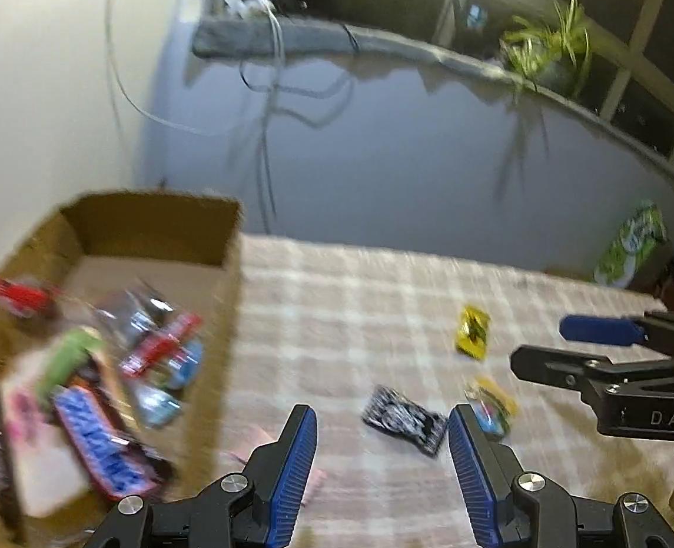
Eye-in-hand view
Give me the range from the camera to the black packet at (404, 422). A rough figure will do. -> It's about 7 in away.
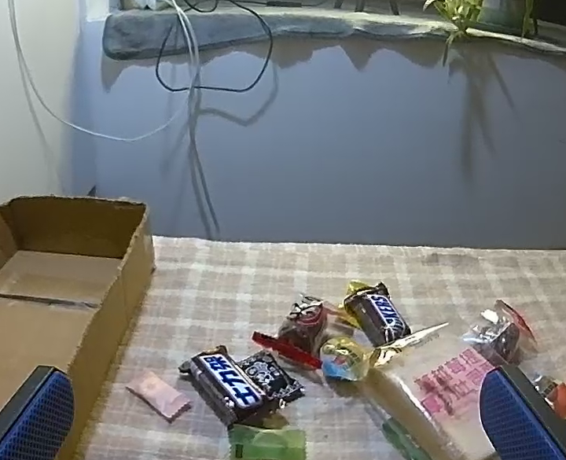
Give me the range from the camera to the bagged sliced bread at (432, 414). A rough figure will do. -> It's about 10 in away.
